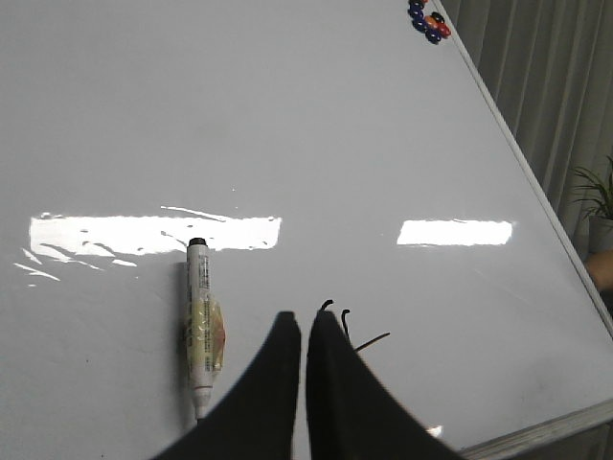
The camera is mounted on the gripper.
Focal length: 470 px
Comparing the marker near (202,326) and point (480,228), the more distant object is point (480,228).
